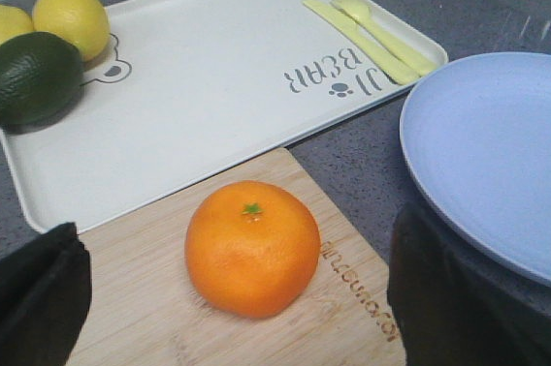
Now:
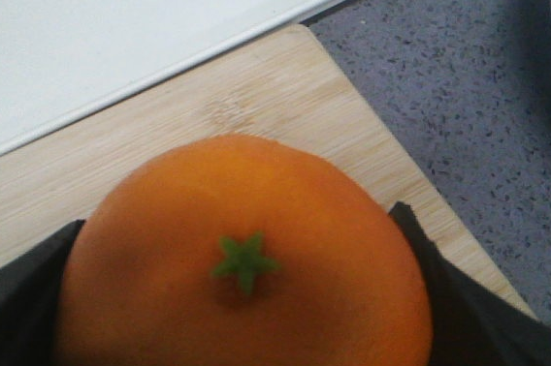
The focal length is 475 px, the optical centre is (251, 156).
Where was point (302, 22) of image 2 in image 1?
[285, 147]
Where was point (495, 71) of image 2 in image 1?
[382, 169]
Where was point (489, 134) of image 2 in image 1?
[378, 198]
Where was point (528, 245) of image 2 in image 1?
hidden
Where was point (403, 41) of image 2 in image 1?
[336, 156]
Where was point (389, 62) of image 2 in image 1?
[329, 166]
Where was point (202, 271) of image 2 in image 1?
[244, 211]
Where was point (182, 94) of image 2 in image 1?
[227, 178]
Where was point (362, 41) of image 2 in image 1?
[315, 156]
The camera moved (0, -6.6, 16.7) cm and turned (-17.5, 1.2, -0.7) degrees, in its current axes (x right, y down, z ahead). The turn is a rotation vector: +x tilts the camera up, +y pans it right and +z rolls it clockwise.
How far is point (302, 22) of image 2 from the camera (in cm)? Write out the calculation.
Match in image 1: (285, 147)
Lens distortion: small
Corrected for the turn = (285, 147) rotated by (17.5, -1.2, 0.7) degrees = (278, -3)
Parallax in y = -3 - 22 = -25 px
Pixels from centre = -3 - 156 = -159 px
Depth = (focal length × move down - pixels from centre × move ahead) / parallax = (475 × (-6.6) - (-159) × 16.7) / (-25) = (-3135 - (-2655.3)) / (-25) = -479.7 / (-25) = 19.2 cm
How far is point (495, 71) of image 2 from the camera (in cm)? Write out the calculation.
Match in image 1: (382, 169)
Lens distortion: small
Corrected for the turn = (382, 169) rotated by (17.5, -1.2, 0.7) degrees = (377, 22)
Parallax in x = 377 - 495 = -118 px
Pixels from centre = 377 - 251 = 126 px
Depth = (focal length × move right - pixels from centre × move ahead) / parallax = (475 × 0 - 126 × 16.7) / (-118) = (0 - 2104.2) / (-118) = -2104.2 / (-118) = 17.8 cm
